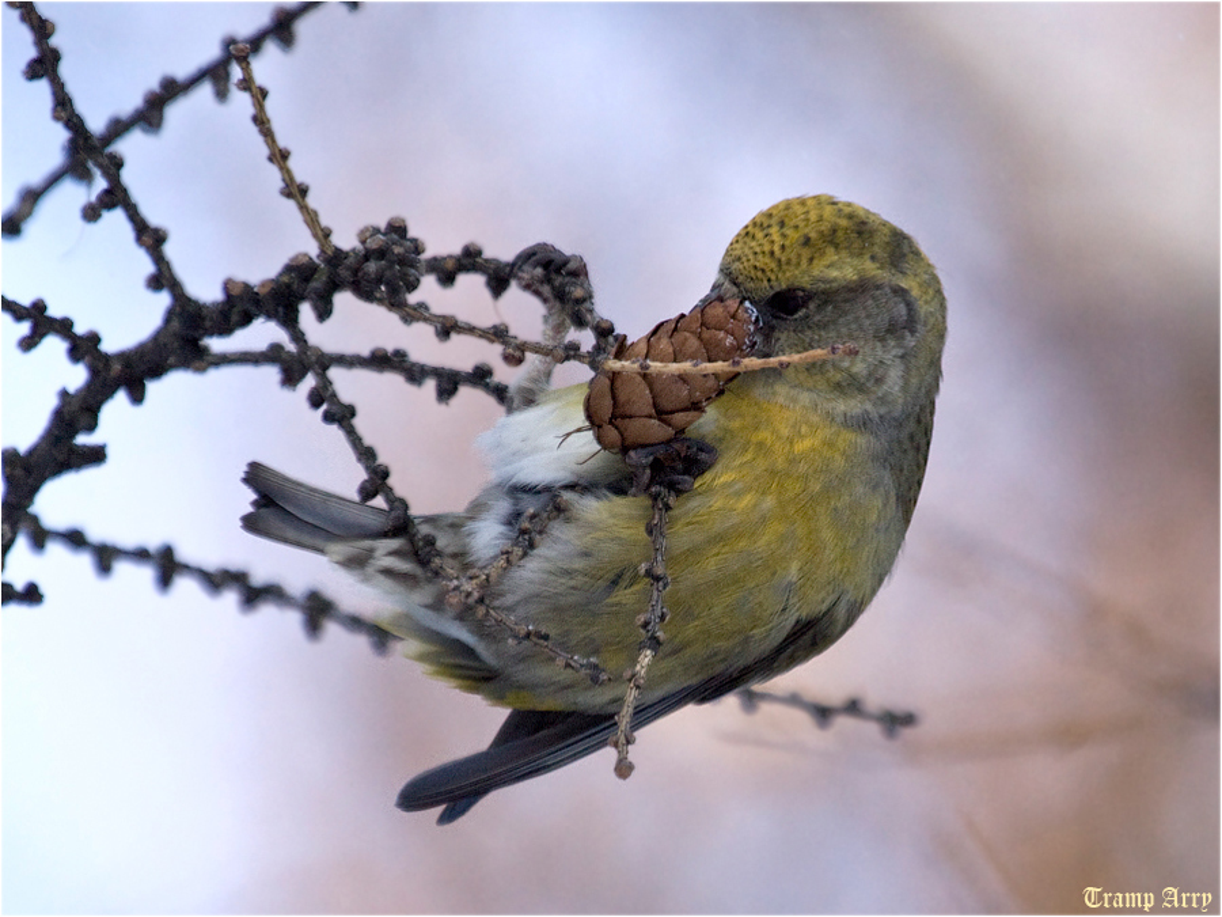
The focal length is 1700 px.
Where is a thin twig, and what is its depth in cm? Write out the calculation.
Position in the image: (207, 582)
Opposite edges: (22, 527), (397, 639)
Size in pixels = √((397 - 22)² + (639 - 527)²) = 391 px
Physical size ≈ 4.8 cm
Distance = focal length × physical size / size in pixels = 1700 × 4.8 / 391 = 20.9 cm
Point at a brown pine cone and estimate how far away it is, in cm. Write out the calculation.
Position in the image: (667, 394)
Opposite edges: (596, 439), (747, 306)
Size in pixels = √((747 - 596)² + (439 - 306)²) = 201 px
Physical size ≈ 2.6 cm
Distance = focal length × physical size / size in pixels = 1700 × 2.6 / 201 = 22.0 cm
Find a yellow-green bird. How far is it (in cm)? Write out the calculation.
Position in the image: (721, 538)
Opposite edges: (401, 794), (944, 321)
Size in pixels = √((944 - 401)² + (794 - 321)²) = 720 px
Physical size ≈ 10.7 cm
Distance = focal length × physical size / size in pixels = 1700 × 10.7 / 720 = 25.3 cm
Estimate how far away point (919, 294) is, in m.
0.261
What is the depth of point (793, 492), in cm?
24.8
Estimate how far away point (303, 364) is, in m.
0.198
